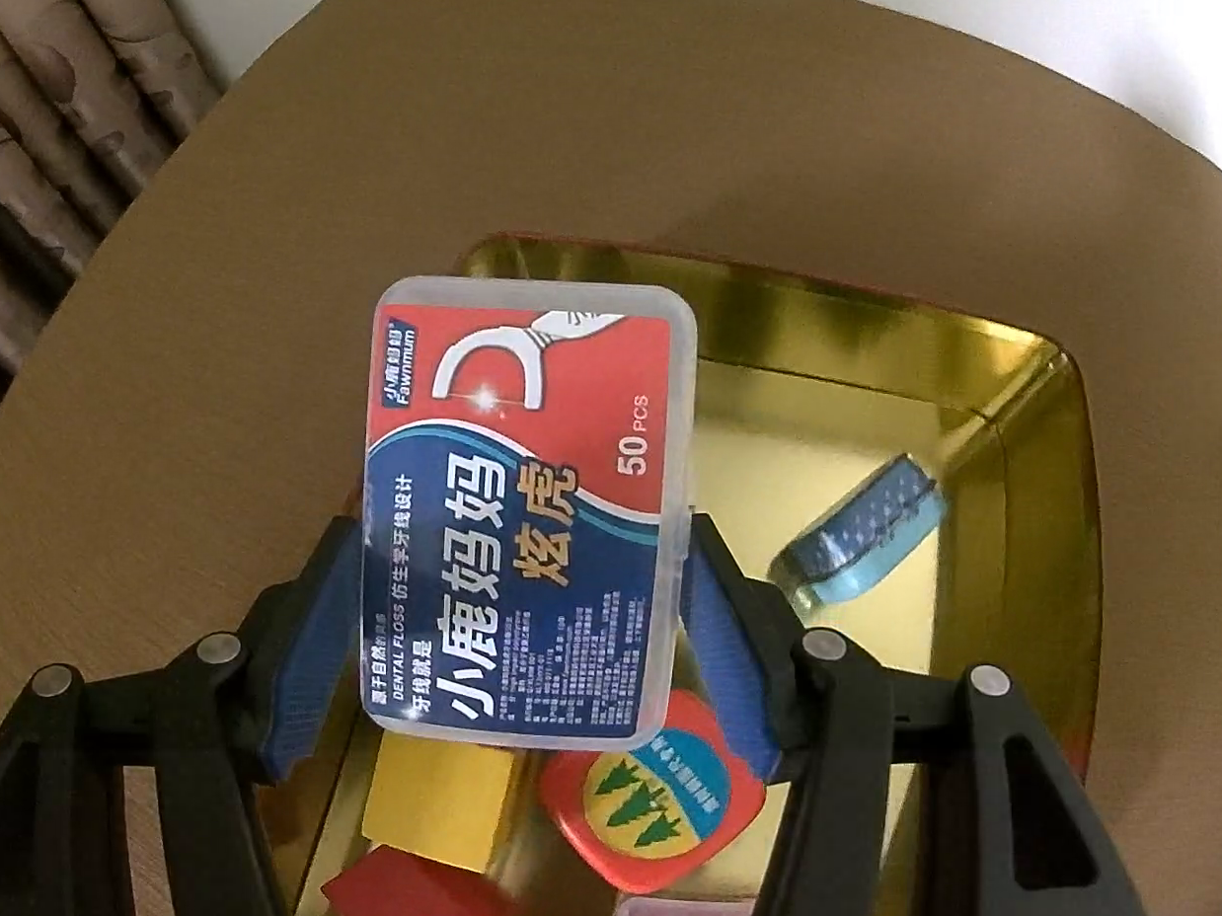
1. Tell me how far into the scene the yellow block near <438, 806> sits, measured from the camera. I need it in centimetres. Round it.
11
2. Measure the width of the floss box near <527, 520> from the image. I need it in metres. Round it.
0.06
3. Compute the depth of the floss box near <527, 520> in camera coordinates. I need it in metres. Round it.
0.11
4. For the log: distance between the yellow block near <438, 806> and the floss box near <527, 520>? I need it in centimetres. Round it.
8
